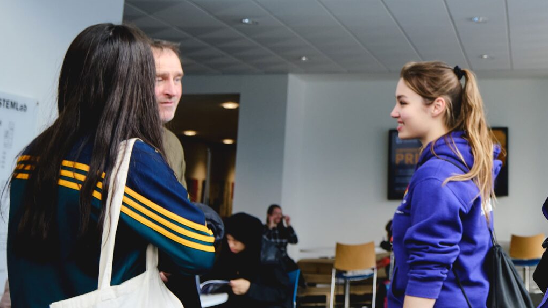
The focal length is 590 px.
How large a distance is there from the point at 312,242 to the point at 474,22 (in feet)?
12.7

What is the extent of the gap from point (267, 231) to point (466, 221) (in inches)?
222

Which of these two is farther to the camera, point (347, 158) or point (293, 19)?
point (347, 158)

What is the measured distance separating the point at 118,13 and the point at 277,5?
5.34 feet

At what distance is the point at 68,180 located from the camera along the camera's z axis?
104cm

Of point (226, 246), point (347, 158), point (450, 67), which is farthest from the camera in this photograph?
point (347, 158)

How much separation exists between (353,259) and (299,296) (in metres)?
0.79

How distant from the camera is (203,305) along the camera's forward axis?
9.30 ft

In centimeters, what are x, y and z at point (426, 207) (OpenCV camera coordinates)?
(37, 13, 144)

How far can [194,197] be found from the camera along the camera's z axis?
41.9ft

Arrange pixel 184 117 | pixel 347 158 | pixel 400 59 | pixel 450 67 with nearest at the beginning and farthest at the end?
pixel 450 67
pixel 400 59
pixel 347 158
pixel 184 117

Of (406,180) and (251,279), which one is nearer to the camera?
(251,279)

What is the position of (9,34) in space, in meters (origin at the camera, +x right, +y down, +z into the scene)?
(-1.41, -0.64, 3.18)

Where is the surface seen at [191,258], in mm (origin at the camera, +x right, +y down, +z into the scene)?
(-145, 185, 1047)

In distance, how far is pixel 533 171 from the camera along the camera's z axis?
728 centimetres

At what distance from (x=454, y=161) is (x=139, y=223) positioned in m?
0.87

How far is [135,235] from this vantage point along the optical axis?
1033mm

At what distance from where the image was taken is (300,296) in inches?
261

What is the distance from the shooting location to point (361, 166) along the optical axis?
804 cm

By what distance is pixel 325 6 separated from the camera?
5195 mm

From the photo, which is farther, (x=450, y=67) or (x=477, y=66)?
(x=477, y=66)

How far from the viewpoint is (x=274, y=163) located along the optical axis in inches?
306

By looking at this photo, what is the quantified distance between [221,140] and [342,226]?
595 cm
